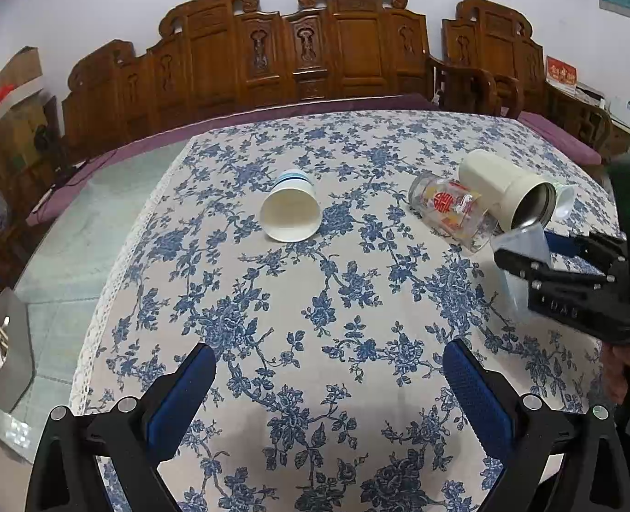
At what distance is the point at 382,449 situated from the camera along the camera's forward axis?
16.8 centimetres

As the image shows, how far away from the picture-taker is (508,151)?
19.28 inches

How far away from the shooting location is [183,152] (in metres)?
0.593

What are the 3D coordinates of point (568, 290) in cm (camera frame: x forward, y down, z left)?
(12.1, 2.0, -15.4)

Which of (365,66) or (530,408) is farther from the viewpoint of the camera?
(365,66)

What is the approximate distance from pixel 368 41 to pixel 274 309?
4.405 ft

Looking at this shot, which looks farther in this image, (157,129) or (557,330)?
(157,129)

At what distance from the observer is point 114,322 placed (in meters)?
0.269

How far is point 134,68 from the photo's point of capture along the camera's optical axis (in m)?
1.013

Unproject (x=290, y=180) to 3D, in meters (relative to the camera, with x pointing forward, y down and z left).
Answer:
(0.320, -0.087, 0.029)

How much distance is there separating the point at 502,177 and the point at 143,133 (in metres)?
1.573

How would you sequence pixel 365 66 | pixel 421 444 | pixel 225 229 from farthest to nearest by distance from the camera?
pixel 365 66, pixel 225 229, pixel 421 444

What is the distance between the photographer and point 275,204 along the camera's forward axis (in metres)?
0.305

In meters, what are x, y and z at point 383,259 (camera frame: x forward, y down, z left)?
(0.299, 0.004, -0.074)

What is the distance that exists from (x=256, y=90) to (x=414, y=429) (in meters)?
1.384

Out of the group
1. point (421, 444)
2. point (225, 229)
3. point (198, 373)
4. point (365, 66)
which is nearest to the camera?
point (198, 373)

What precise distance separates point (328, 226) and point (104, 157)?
1.452 m

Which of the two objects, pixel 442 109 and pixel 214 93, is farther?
pixel 214 93

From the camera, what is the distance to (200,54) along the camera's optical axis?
3.389 feet

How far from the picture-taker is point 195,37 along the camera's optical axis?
979mm

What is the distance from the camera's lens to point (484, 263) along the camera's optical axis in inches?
11.06

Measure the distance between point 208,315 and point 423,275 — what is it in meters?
0.223

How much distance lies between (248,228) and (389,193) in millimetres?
201
